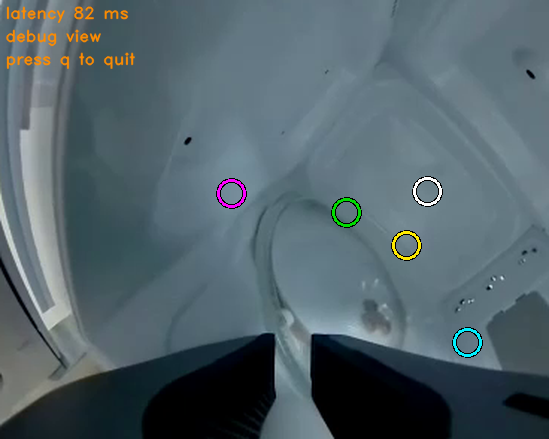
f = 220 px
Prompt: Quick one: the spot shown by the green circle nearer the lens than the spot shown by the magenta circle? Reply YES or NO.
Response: NO.

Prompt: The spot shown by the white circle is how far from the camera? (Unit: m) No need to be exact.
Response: The depth is 0.23 metres.

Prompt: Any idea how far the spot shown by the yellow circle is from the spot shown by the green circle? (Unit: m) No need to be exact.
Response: The distance is about 0.09 metres.

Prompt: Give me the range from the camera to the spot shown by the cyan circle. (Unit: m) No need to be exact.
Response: It's roughly 0.18 metres from the lens.

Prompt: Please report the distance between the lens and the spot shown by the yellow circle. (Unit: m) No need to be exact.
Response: Estimated at 0.26 metres.

